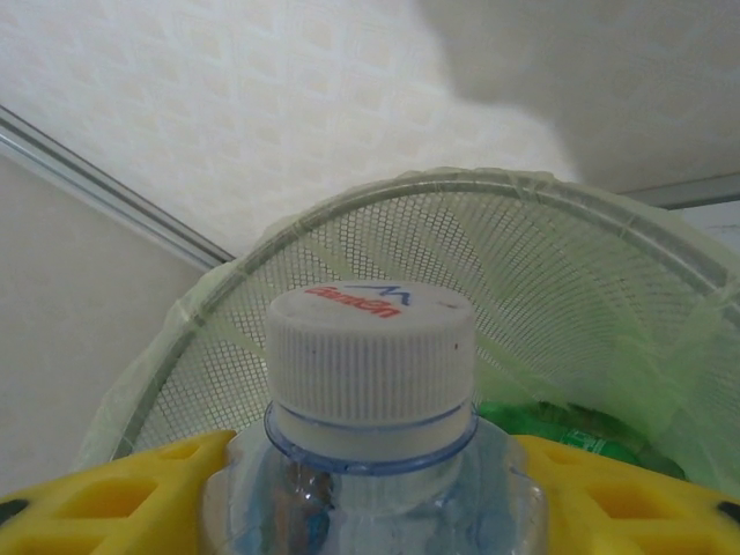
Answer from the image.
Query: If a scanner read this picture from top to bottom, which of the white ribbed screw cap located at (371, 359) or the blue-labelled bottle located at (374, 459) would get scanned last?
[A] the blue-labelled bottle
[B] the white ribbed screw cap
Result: A
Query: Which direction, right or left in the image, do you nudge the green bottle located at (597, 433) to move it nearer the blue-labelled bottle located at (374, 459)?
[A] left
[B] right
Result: A
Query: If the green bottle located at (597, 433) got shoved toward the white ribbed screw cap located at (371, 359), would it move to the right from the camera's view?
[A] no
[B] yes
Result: A
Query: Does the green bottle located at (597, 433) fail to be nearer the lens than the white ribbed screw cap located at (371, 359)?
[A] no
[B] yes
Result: B
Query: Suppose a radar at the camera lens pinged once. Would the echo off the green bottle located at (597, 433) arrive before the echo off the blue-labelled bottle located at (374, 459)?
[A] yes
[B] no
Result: B
